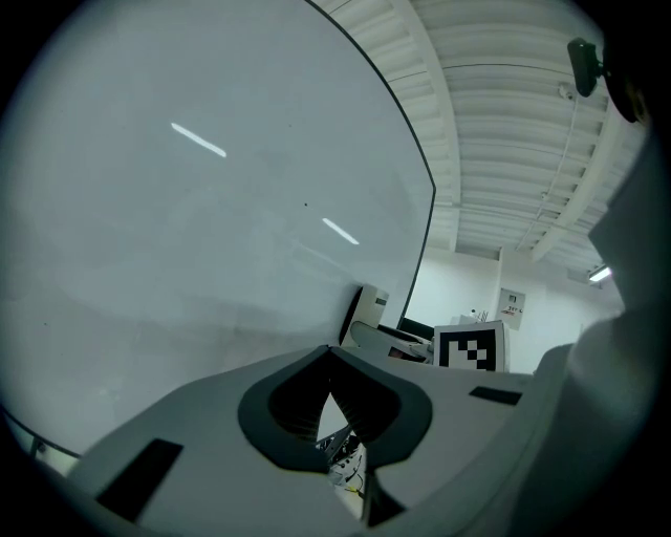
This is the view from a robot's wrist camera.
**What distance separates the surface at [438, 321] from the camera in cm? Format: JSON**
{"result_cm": 236.2}

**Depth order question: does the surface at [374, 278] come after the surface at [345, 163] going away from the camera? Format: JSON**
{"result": true}

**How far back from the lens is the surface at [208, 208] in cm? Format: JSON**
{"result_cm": 12.1}

